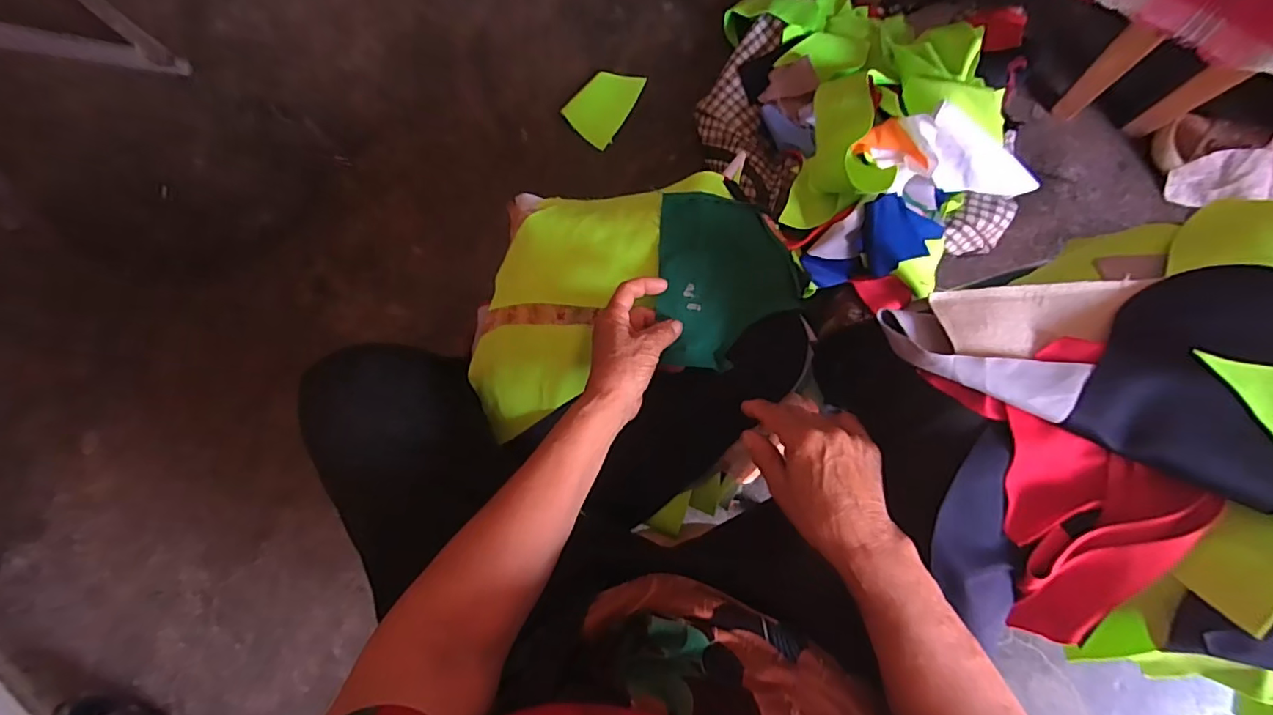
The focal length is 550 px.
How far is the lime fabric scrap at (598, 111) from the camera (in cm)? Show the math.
Endpoints: (644, 77), (587, 142)
Actual size ≈ 14.8 cm
Apparent size = sqrt((644 - 587)^2 + (142 - 77)^2) = 86 px
Distance from the camera = focal length * actual size / apparent size = 550 * 14.8 / 86 = 94.7 cm
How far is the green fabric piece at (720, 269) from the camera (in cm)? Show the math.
Endpoints: (717, 194), (717, 370)
Actual size ≈ 17.6 cm
Apparent size = 370 - 194 = 176 px
Distance from the camera = focal length * actual size / apparent size = 550 * 17.6 / 176 = 55.0 cm
